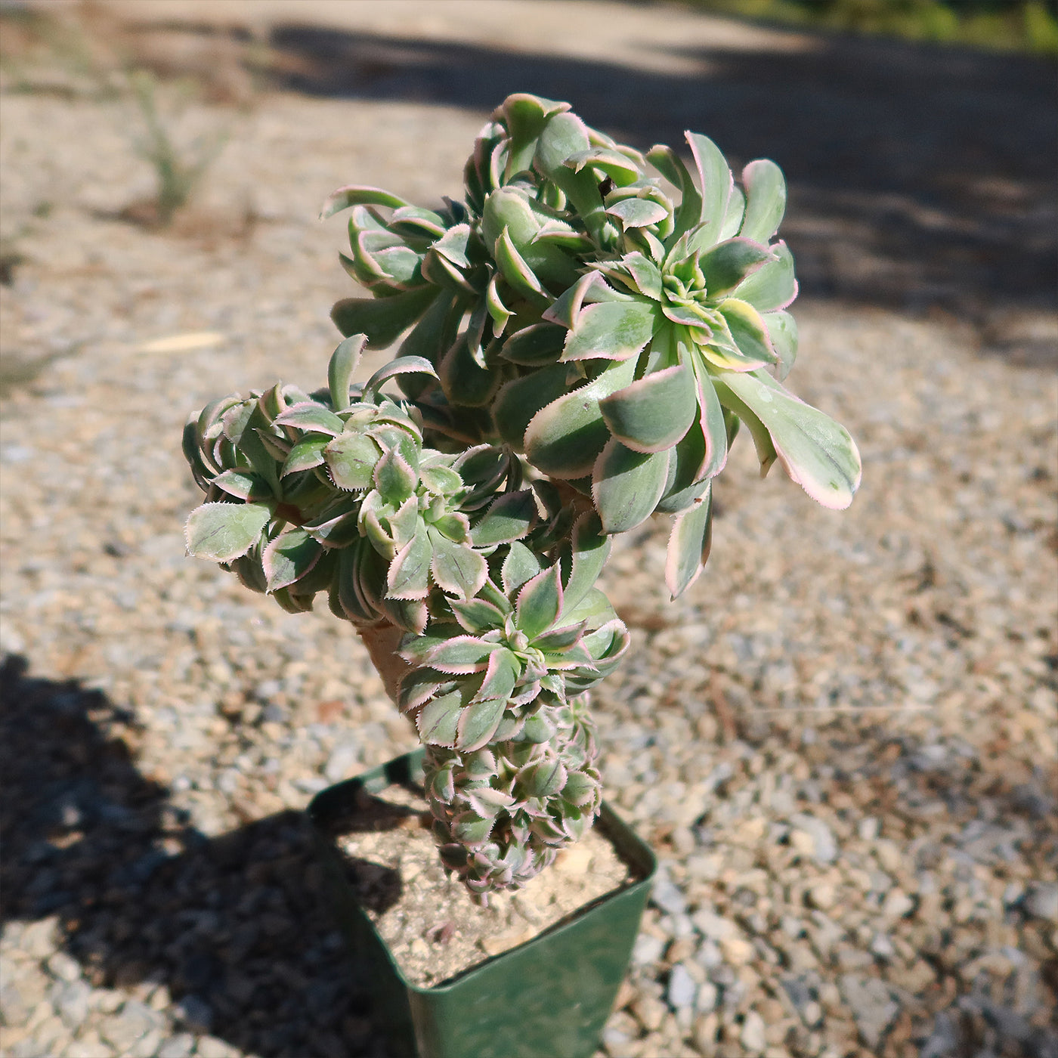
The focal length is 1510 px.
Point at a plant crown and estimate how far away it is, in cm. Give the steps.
Pixel: (521, 443)
Edge pixels: (444, 862), (648, 151)
Size in pixels = √((648 − 444)² + (862 − 151)²) = 740 px
Real size ≈ 21.9 cm
Distance from the camera = focal length × real size ÷ size in pixels = 1510 × 21.9 ÷ 740 = 44.7 cm
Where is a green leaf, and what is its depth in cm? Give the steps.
Pixel: (800, 438)
Edge pixels: (728, 373), (854, 493)
Size in pixels = √((854 − 728)² + (493 − 373)²) = 174 px
Real size ≈ 4.9 cm
Distance from the camera = focal length × real size ÷ size in pixels = 1510 × 4.9 ÷ 174 = 42.5 cm
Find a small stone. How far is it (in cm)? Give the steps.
Pixel: (869, 1006)
Edge pixels: (851, 973), (880, 1041)
Size in pixels = √((880 − 851)² + (1041 − 973)²) = 74 px
Real size ≈ 3.0 cm
Distance from the camera = focal length × real size ÷ size in pixels = 1510 × 3.0 ÷ 74 = 61.2 cm
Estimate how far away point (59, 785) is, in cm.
67.2
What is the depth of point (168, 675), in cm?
73.0
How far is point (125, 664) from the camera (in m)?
0.733
